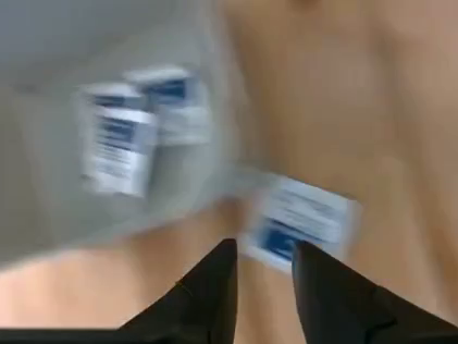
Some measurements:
Query: How far do the arm's fingertips sit from the white packet in cm?
Result: Roughly 9.1 centimeters
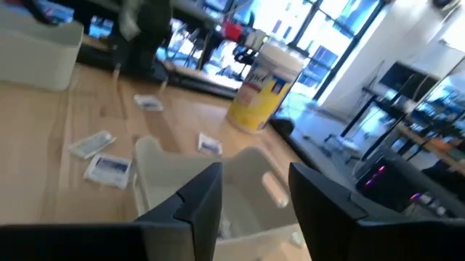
Query: How far do the arm's fingertips sit from the tray located at [240, 180] in cm?
Result: Roughly 28.2 centimeters
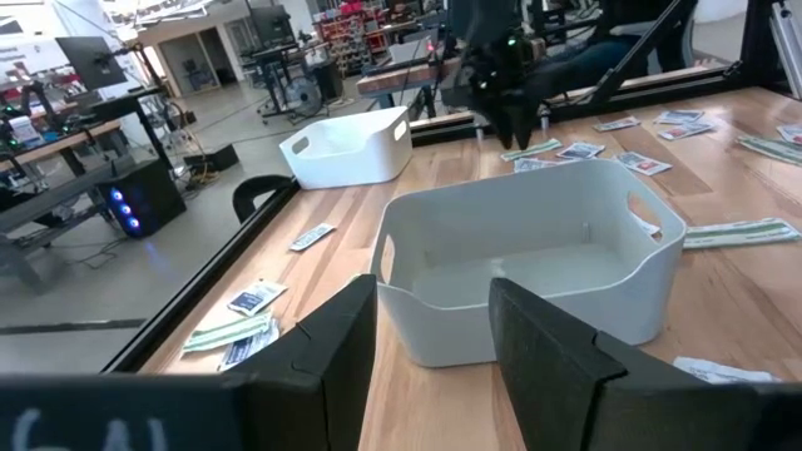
Query: How far do the arm's fingertips sit from the bin located at [526, 256] in cm?
Result: Roughly 28.9 centimeters
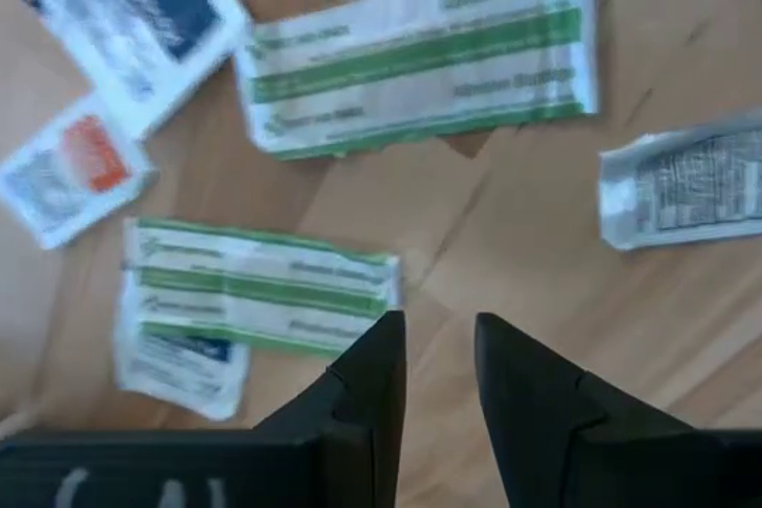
Query: How far do the arm's fingertips sit from the red-printed square located at [69, 165] in cm?
Result: Roughly 13.3 centimeters
